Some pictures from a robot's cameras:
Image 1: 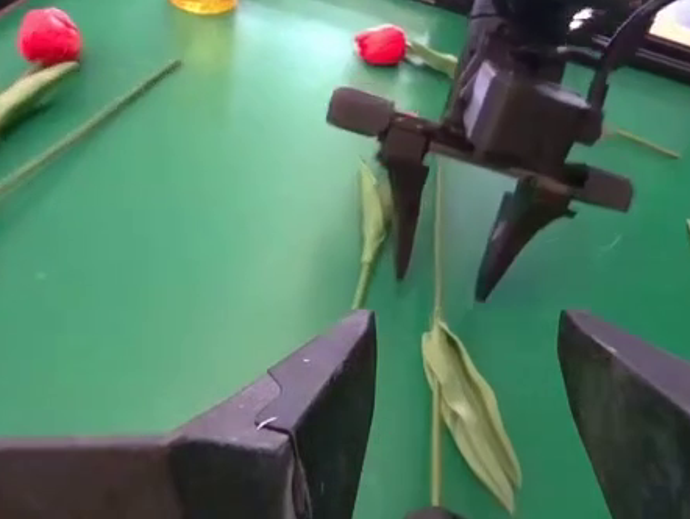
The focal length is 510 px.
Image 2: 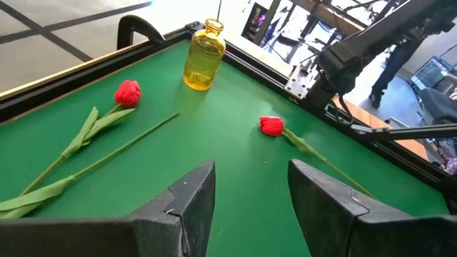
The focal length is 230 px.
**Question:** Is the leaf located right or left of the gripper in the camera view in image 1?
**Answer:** right

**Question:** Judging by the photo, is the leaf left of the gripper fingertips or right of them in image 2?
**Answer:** left

